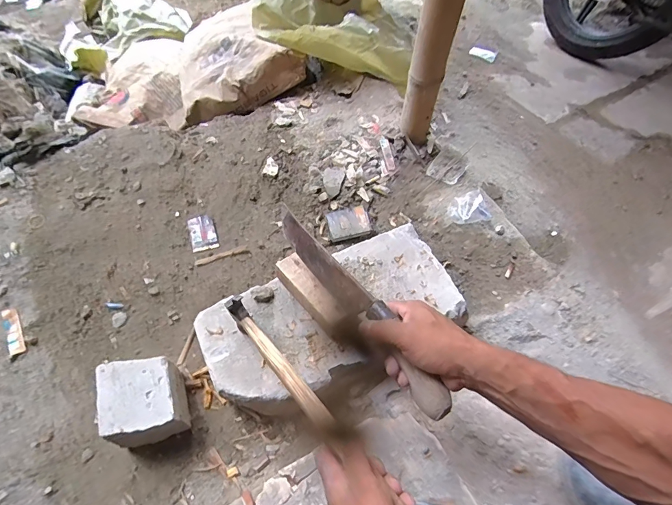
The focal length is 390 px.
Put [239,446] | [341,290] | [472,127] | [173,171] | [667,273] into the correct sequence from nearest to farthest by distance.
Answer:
[341,290] < [239,446] < [173,171] < [667,273] < [472,127]

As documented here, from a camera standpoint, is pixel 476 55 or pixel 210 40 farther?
pixel 476 55

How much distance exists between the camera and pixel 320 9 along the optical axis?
1.120m

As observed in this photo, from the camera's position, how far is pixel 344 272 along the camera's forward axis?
0.506m

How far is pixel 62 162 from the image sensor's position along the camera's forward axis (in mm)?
844

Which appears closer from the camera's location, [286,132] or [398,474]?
[398,474]

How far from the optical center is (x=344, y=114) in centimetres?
103.9

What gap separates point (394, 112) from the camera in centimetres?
107.2

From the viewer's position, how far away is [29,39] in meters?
1.283

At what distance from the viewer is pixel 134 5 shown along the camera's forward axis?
1749mm

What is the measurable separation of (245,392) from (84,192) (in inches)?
22.29

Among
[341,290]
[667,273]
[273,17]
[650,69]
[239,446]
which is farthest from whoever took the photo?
[650,69]

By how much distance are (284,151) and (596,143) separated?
1.059m

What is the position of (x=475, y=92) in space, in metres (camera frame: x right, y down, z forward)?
(0.546, -0.627, 1.517)

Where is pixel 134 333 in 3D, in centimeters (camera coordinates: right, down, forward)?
(-36.5, 14.6, 70.1)

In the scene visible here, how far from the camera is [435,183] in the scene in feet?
3.122

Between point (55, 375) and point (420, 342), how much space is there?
0.630m

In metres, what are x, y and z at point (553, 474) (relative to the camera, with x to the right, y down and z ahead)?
(0.308, 0.314, 0.548)

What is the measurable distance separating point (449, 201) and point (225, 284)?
536 millimetres

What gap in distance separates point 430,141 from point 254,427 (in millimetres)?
774

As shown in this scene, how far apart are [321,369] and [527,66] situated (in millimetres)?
1606

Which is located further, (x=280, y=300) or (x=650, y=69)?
(x=650, y=69)

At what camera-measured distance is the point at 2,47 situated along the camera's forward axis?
1135mm
